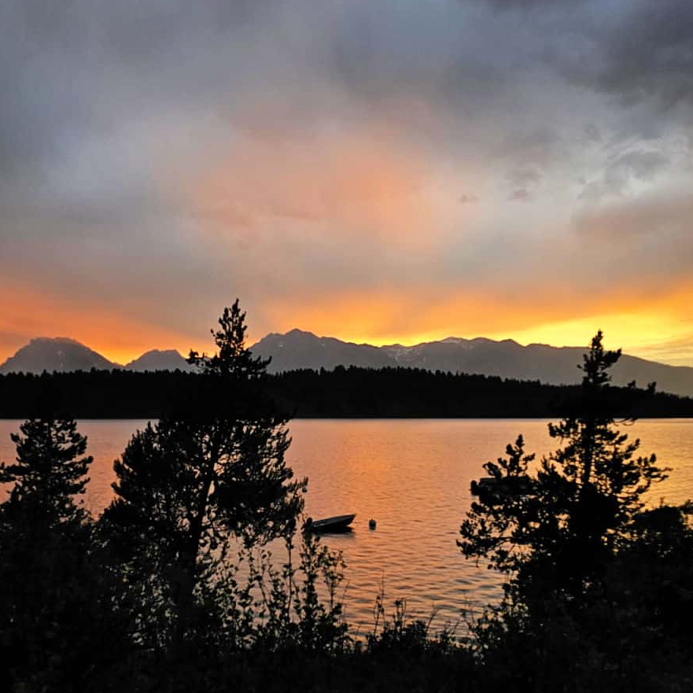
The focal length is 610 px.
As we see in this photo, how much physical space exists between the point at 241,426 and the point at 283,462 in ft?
9.08

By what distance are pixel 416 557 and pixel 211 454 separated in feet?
64.5

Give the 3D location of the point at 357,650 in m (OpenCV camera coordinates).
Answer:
(0.24, 6.59, 12.74)

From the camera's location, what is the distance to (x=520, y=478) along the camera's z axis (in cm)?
2489

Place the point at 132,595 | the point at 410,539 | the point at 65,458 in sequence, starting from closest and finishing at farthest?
the point at 132,595 < the point at 65,458 < the point at 410,539

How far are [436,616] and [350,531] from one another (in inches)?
895

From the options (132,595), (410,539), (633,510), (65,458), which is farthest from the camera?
(410,539)

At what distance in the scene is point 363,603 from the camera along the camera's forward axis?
2830 cm

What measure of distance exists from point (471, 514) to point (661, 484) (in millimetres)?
62540

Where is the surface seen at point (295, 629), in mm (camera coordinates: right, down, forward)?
(-1010, 5623, 11624)

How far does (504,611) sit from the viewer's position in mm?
10037

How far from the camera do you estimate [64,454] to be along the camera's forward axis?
1296 inches

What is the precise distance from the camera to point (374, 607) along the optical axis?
27.4 meters

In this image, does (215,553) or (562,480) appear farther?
(215,553)

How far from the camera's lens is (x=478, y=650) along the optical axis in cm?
921

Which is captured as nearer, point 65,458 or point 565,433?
point 565,433

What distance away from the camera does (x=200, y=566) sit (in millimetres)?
16357

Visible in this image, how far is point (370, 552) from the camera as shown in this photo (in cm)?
4076

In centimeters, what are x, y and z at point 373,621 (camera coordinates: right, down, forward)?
(113, 1150, 2473)

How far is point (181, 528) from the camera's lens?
24847mm

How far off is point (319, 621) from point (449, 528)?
3970 cm

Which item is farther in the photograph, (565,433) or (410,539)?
(410,539)

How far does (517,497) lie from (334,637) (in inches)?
602
